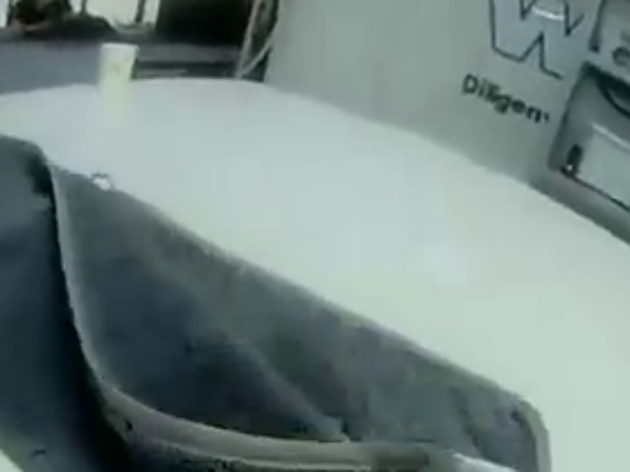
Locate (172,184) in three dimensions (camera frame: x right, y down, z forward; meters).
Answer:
(-0.119, -0.048, 0.398)

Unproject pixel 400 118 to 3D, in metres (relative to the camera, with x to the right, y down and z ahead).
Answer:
(0.506, -0.712, 2.764)

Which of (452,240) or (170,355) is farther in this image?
(452,240)

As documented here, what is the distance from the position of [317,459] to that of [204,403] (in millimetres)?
63

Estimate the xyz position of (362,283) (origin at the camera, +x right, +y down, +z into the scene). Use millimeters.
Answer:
(31, 31, 314)

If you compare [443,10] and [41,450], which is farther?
[443,10]

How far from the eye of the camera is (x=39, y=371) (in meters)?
0.16

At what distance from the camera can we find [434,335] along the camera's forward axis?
27.8 cm

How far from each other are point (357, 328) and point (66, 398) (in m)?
0.15

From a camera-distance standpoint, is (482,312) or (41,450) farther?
(482,312)

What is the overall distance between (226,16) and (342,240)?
3.57 m

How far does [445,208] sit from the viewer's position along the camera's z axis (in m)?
0.54

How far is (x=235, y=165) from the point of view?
0.48m

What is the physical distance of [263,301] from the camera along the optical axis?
9.69 inches

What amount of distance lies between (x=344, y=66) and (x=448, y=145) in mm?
772

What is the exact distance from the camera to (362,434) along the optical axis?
0.18 metres

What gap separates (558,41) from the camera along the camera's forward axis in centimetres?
221.8

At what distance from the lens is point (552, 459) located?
20.2cm

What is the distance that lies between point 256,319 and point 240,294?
2.2 cm

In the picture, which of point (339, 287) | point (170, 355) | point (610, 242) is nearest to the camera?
point (170, 355)

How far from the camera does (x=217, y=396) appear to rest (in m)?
0.17

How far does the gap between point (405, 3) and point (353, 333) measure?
2.77 meters

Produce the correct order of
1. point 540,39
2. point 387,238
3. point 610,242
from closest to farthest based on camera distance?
point 387,238
point 610,242
point 540,39
